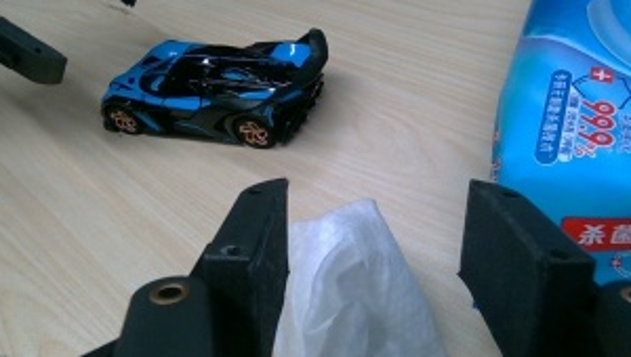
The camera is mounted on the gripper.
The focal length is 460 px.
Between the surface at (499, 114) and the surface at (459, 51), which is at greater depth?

the surface at (459, 51)

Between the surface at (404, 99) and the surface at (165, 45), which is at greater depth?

the surface at (165, 45)

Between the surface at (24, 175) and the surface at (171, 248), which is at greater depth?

the surface at (24, 175)

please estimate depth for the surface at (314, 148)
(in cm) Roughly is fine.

24 centimeters

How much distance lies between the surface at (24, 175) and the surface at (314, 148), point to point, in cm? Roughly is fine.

18 centimeters

